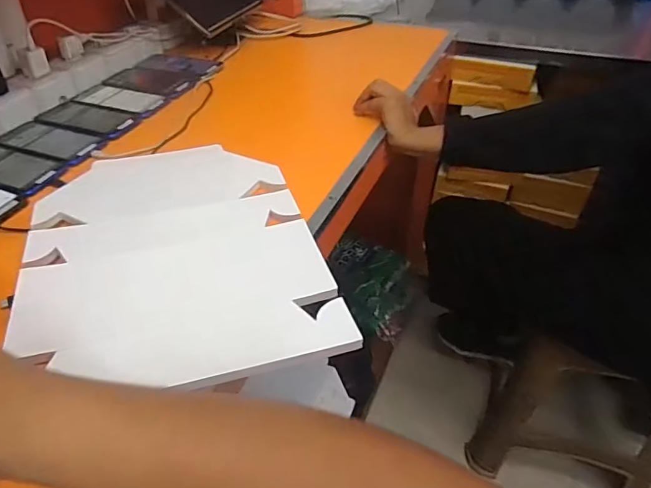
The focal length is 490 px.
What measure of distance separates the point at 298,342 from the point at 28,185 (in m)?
0.424

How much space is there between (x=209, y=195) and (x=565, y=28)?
1308 millimetres

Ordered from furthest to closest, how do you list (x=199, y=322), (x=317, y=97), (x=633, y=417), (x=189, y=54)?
(x=633, y=417) > (x=317, y=97) > (x=189, y=54) > (x=199, y=322)

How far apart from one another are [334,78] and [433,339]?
79.9 cm

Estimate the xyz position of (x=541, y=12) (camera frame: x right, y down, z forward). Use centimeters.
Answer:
(60.9, -66.2, 142.4)

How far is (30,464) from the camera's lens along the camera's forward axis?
19.9cm

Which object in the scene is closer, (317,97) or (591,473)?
(317,97)

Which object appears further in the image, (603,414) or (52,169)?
(603,414)

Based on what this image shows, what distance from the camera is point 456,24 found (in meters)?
1.526

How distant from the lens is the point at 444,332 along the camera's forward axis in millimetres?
1307

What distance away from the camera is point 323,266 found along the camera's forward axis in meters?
0.474

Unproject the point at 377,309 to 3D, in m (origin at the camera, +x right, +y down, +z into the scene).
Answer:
(0.131, 0.168, 1.310)

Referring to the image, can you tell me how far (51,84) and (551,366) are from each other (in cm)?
110.7

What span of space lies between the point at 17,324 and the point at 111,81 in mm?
579

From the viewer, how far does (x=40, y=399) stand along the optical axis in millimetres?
205

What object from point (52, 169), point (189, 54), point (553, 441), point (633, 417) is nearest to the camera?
point (52, 169)

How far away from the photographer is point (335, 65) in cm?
104.9

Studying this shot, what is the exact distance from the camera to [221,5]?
1.024 metres

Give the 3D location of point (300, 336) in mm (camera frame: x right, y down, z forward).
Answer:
(-22, 77, 411)

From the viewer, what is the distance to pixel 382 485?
259mm

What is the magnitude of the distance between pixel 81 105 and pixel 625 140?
852mm

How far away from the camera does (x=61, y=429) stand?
0.683ft

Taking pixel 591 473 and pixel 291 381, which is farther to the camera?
pixel 591 473
